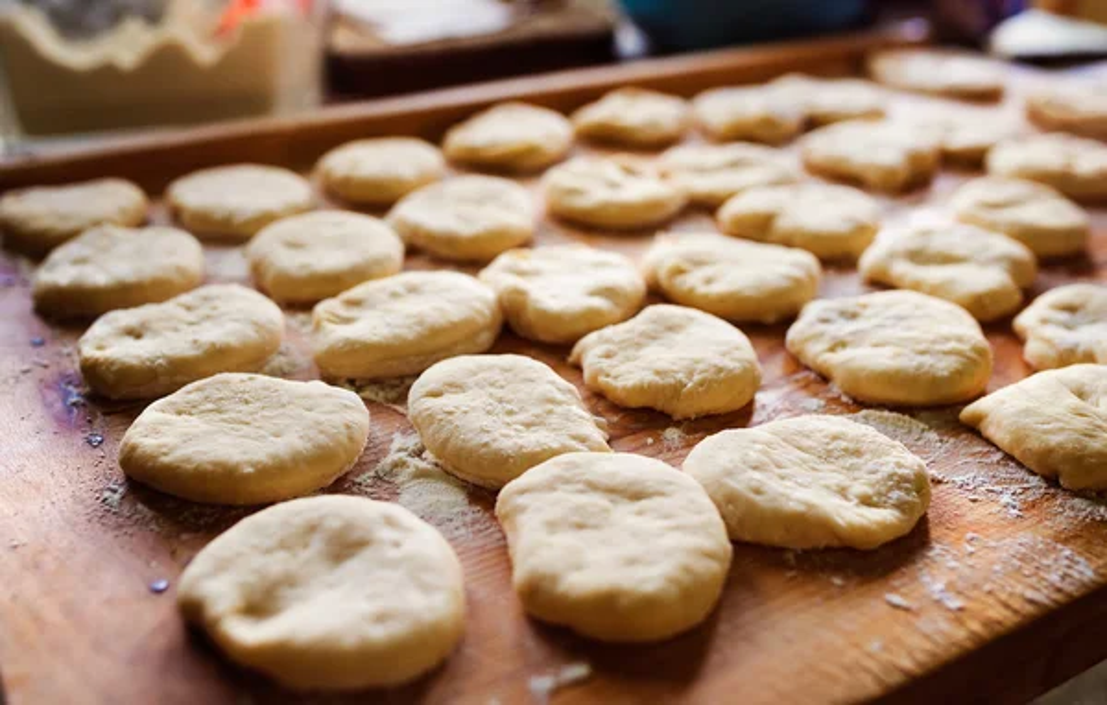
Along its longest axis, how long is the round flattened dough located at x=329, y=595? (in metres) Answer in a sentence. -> Judging from the image, the round flattened dough located at x=329, y=595 is about 0.073 m long.
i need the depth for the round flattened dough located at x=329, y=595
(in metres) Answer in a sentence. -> The z-distance from the camera to the round flattened dough located at x=329, y=595 is 0.409 m.
